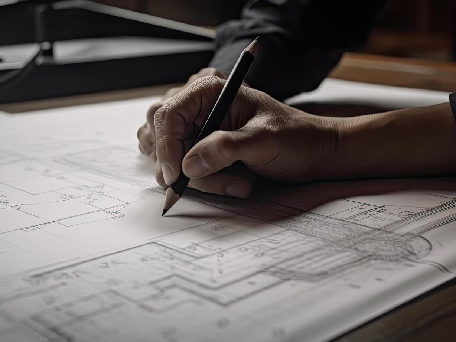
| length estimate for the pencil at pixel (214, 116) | 165 mm. |
